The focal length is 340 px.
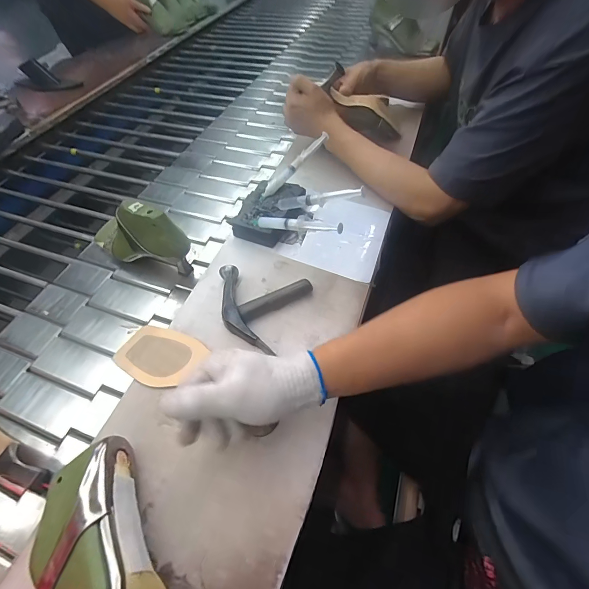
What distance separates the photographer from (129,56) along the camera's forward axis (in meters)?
1.47

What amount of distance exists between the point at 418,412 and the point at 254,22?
1.91 meters

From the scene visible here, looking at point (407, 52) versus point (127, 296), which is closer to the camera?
point (127, 296)

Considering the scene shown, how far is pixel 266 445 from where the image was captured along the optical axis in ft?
1.25

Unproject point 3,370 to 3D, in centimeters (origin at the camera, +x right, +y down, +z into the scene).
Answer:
(-43.8, 11.4, 50.8)

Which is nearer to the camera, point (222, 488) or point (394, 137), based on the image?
point (222, 488)

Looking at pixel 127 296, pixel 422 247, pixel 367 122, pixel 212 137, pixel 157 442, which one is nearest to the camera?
pixel 157 442

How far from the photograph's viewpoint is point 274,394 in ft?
1.03

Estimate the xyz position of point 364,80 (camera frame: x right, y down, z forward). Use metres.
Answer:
(0.146, -0.450, 0.709)

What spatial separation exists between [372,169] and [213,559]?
0.58 metres

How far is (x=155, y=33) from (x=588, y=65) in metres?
1.55

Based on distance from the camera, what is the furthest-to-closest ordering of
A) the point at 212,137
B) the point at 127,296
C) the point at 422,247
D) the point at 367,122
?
the point at 212,137 → the point at 422,247 → the point at 367,122 → the point at 127,296

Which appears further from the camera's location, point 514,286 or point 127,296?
point 127,296

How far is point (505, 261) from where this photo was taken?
74.9 centimetres

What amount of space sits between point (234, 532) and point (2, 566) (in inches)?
10.56

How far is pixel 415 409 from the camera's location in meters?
0.51

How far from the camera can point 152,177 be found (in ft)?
2.67

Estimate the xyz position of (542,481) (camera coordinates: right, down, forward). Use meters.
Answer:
(0.213, 0.161, 0.290)

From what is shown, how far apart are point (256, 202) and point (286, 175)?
7.5cm

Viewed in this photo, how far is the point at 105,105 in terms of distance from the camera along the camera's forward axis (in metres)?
1.05

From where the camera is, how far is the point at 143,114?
1.03 m

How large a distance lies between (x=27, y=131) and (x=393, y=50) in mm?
1119

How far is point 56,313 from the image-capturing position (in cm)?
57.2
